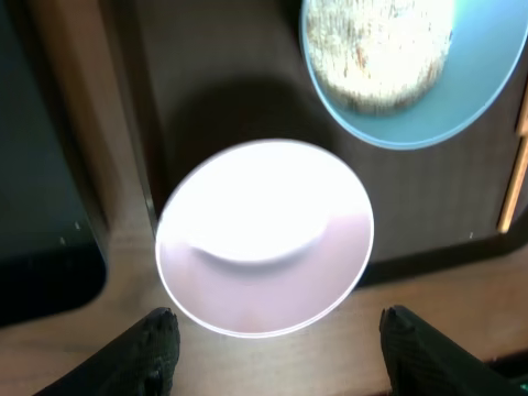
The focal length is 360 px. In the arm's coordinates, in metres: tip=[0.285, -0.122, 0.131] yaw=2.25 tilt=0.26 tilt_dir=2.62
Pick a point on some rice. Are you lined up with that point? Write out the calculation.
Rice: at (377, 39)
Where the gripper would land: (222, 177)
Gap right in the picture ≈ 0.085 m
Gap up in the picture ≈ 0.079 m
Picture right, in the arm's axes = (cos(yaw), sin(yaw)) = (cos(2.25), sin(2.25)) = (-0.628, 0.778)
Picture up, in the arm's axes = (-sin(yaw), cos(yaw)) = (-0.778, -0.628)
Move = gap right * picture right + gap up * picture up = 0.085 * (-0.628, 0.778) + 0.079 * (-0.778, -0.628) = (-0.115, 0.017) m
Target = tip + move = (0.285, -0.122) + (-0.115, 0.017) = (0.170, -0.105) m
Distance to move = sqrt((-0.115)^2 + 0.017^2) = 0.116 m
Lined up (within 0.02 m)? 0.116 >= 0.02, so no
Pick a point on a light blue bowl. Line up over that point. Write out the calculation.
Light blue bowl: at (492, 21)
Where the gripper would land: (222, 177)
Gap right in the picture ≈ 0.145 m
Gap up in the picture ≈ 0.089 m
Picture right, in the arm's axes = (cos(yaw), sin(yaw)) = (cos(2.25), sin(2.25)) = (-0.628, 0.778)
Picture up, in the arm's axes = (-sin(yaw), cos(yaw)) = (-0.778, -0.628)
Move = gap right * picture right + gap up * picture up = 0.145 * (-0.628, 0.778) + 0.089 * (-0.778, -0.628) = (-0.160, 0.057) m
Target = tip + move = (0.285, -0.122) + (-0.160, 0.057) = (0.125, -0.065) m
Distance to move = sqrt((-0.160)^2 + 0.057^2) = 0.170 m
Lined up before the move (within 0.02 m)? 0.170 >= 0.02, so no
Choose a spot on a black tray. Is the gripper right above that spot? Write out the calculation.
Black tray: at (216, 87)
Where the gripper would land: (222, 177)
Gap right in the picture ≈ -0.002 m
Gap up in the picture ≈ 0.052 m
Picture right, in the arm's axes = (cos(yaw), sin(yaw)) = (cos(2.25), sin(2.25)) = (-0.628, 0.778)
Picture up, in the arm's axes = (-sin(yaw), cos(yaw)) = (-0.778, -0.628)
Move = gap right * picture right + gap up * picture up = -0.002 * (-0.628, 0.778) + 0.052 * (-0.778, -0.628) = (-0.039, -0.034) m
Target = tip + move = (0.285, -0.122) + (-0.039, -0.034) = (0.246, -0.156) m
Distance to move = sqrt((-0.039)^2 + (-0.034)^2) = 0.052 m
Lined up (within 0.02 m)? 0.052 >= 0.02, so no
